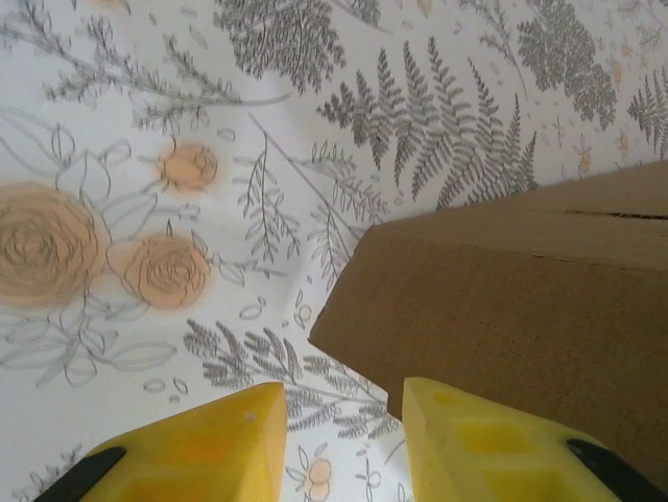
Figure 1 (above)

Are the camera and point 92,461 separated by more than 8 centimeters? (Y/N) N.
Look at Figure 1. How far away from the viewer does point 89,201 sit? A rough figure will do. 14 centimeters.
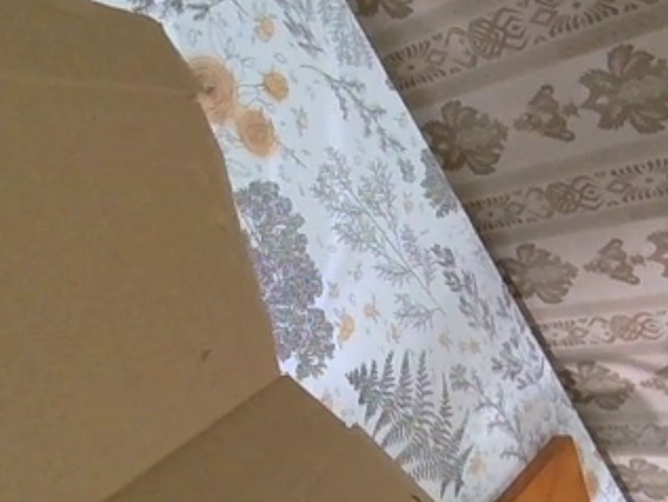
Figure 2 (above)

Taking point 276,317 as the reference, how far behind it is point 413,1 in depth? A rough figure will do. 9 centimeters.
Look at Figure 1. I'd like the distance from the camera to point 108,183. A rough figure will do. 14 centimeters.
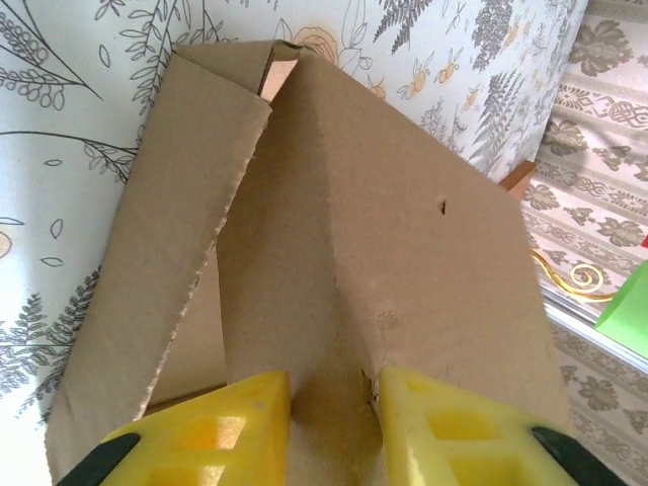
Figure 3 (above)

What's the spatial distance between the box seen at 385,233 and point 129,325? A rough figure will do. 9 centimeters.
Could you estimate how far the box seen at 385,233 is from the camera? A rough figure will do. 13 centimeters.
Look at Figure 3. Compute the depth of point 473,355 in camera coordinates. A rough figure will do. 15 centimeters.
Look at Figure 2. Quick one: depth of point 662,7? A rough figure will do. 53 centimeters.
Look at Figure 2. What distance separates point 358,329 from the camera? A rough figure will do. 58 centimeters.
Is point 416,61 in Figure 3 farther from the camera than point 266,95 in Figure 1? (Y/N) Y.
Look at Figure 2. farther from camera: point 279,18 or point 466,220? Point 466,220.
